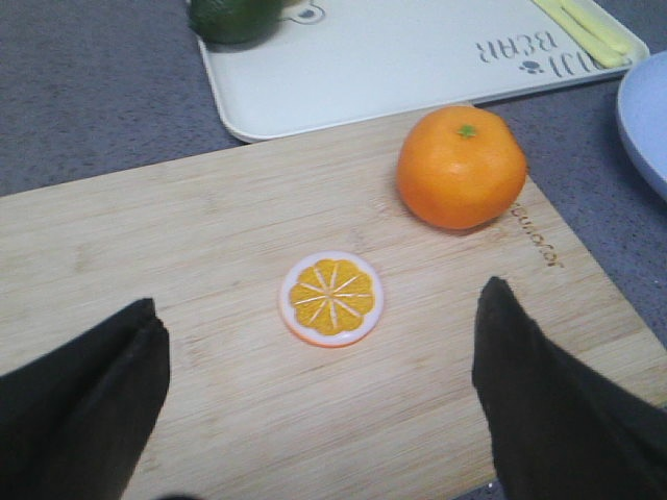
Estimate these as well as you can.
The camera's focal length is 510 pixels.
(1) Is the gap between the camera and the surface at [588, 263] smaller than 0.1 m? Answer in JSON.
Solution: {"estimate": false}
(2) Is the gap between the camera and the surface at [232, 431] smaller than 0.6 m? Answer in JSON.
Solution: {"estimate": true}
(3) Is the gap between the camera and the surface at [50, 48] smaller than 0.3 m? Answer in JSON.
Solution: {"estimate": false}
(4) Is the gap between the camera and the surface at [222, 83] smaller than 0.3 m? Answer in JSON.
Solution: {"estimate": false}
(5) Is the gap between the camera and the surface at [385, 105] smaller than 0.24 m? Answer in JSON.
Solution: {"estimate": false}
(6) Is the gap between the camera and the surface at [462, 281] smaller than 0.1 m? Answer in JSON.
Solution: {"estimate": false}
